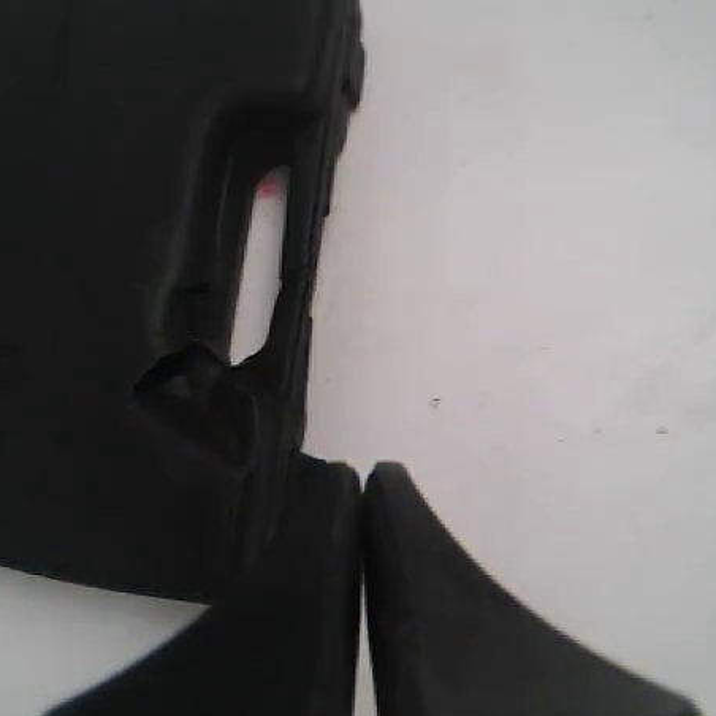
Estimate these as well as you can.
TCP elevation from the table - 19.6 centimetres
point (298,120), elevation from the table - 4.4 centimetres
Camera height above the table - 31.9 centimetres
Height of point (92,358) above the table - 5.8 centimetres
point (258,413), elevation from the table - 5.2 centimetres
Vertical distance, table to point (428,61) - 0.0 centimetres
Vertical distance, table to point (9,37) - 5.4 centimetres
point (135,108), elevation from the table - 5.5 centimetres
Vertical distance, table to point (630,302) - 0.0 centimetres
